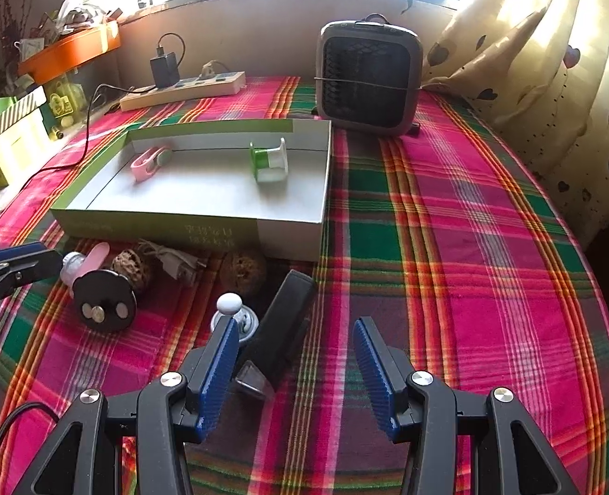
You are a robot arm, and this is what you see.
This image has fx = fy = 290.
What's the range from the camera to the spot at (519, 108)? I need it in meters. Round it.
0.40m
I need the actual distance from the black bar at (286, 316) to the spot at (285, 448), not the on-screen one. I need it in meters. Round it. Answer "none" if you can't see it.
0.07m
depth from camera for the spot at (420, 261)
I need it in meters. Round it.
0.19m
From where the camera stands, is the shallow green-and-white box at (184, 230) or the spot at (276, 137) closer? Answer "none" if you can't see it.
The shallow green-and-white box at (184, 230)
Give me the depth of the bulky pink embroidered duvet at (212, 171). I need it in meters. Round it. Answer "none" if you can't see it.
none
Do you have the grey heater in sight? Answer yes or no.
Yes
